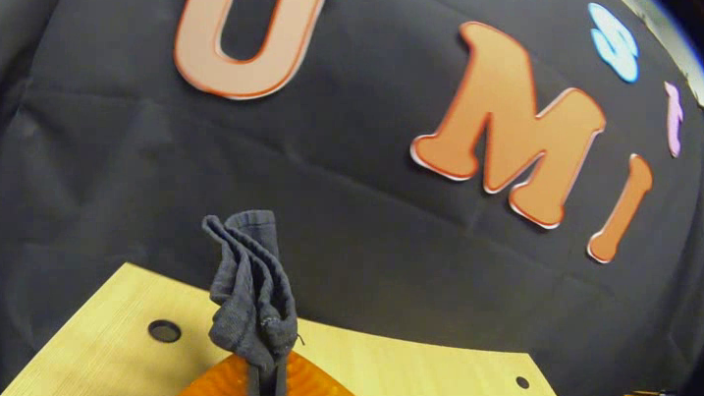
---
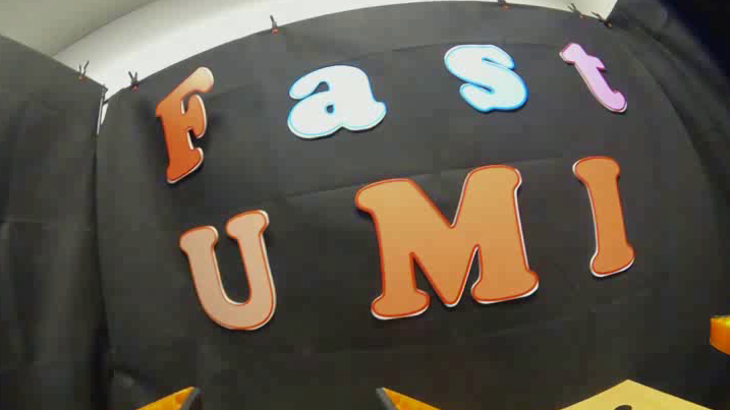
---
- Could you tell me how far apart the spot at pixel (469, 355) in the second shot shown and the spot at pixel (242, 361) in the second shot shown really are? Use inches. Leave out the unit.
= 20.8
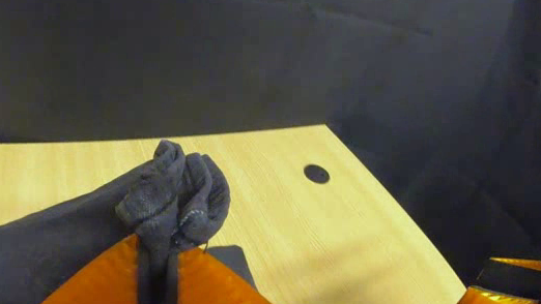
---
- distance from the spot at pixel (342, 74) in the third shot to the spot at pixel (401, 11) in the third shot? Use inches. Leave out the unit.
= 6.5
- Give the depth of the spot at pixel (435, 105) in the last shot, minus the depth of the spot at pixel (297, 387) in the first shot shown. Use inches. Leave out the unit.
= 29.1
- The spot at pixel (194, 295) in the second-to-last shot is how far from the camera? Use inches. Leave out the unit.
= 26.7
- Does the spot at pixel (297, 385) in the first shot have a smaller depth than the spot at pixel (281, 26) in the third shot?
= yes
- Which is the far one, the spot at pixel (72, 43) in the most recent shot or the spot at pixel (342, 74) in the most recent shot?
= spot at pixel (342, 74) in the most recent shot
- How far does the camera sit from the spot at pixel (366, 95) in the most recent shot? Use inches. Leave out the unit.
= 26.2
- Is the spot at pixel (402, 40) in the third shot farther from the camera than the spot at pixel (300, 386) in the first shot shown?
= yes
